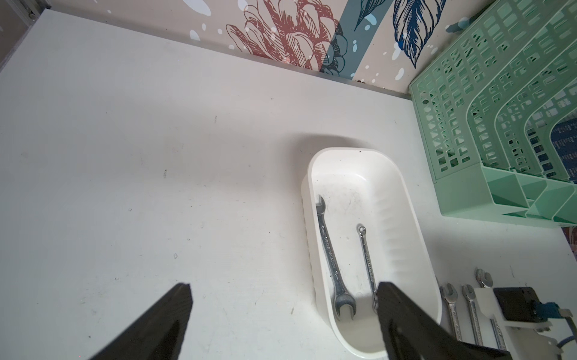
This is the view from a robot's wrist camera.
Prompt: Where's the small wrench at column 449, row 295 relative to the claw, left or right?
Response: right

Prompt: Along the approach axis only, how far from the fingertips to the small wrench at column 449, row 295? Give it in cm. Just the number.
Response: 15.6

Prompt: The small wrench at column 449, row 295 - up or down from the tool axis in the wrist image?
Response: down

